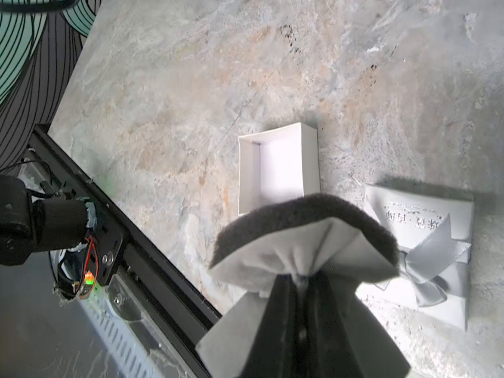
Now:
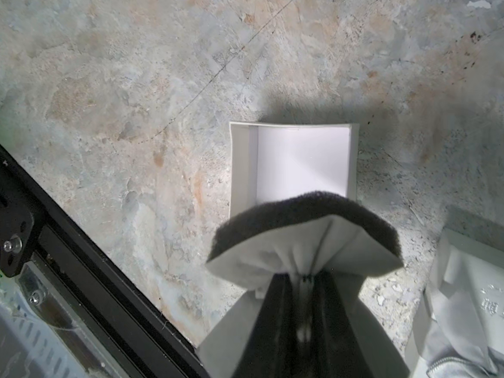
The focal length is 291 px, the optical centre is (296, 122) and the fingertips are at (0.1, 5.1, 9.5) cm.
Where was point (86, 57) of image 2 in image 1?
[161, 127]
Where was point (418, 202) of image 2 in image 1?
[356, 171]
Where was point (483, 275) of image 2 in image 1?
[387, 198]
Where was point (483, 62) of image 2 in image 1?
[380, 79]
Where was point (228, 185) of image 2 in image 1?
[241, 186]
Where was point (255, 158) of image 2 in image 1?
[258, 165]
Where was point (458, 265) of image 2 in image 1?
[373, 197]
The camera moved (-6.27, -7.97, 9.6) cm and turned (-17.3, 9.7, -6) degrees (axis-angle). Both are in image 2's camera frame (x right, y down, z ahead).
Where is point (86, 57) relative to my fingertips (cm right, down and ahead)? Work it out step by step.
In image 1: (161, 127)
Lens distortion: small, but non-square pixels can throw off triangulation
Depth ≈ 25.1 cm
Right of the camera ≈ -18.2 cm
Down from the camera ≈ -5.3 cm
Offset = (right, down, depth) - fingertips = (-18.2, -5.3, 25.1) - (0.1, 5.1, 9.5) = (-18.3, -10.4, 15.6) cm
Would the fingertips close on that exact spot? no
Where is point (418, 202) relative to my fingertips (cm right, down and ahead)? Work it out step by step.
In image 1: (356, 171)
Lens distortion: small
Corrected for the turn = (356, 171) rotated by (17.3, -9.7, 6) degrees = (305, 86)
Disparity in y = 86 - 202 = -116 px
Pixels from centre = 86 - 122 = -36 px
Depth = (focal length * move down - pixels from centre * move ahead) / disparity = (291 * (-7.97) - (-36) * 9.6) / (-116) = (-2319.27 - (-345.6)) / (-116) = -1973.67 / (-116) = 17.0 cm
Right of the camera ≈ 7.2 cm
Down from the camera ≈ 4.3 cm
Offset = (right, down, depth) - fingertips = (7.2, 4.3, 17.0) - (0.1, 5.1, 9.5) = (7.1, -0.8, 7.5) cm
Would the fingertips close on that exact spot? no
